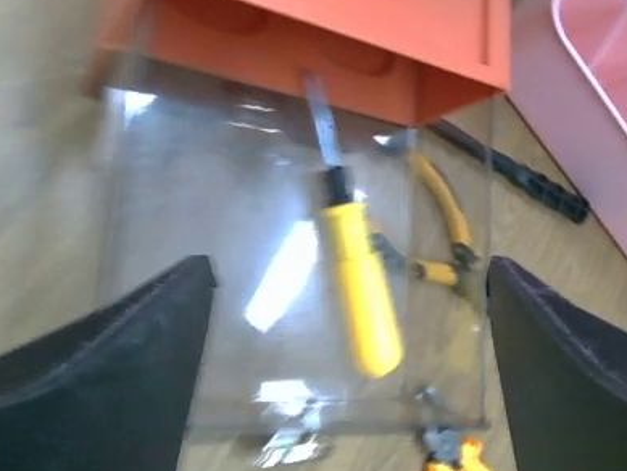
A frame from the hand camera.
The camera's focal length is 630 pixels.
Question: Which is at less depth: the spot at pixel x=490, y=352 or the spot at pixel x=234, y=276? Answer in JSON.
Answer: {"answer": "spot at pixel x=234, y=276"}

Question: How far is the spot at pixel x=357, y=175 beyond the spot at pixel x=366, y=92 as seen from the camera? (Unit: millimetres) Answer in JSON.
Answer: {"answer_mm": 87}

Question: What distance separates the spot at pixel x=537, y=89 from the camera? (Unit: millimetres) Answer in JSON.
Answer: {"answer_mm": 450}

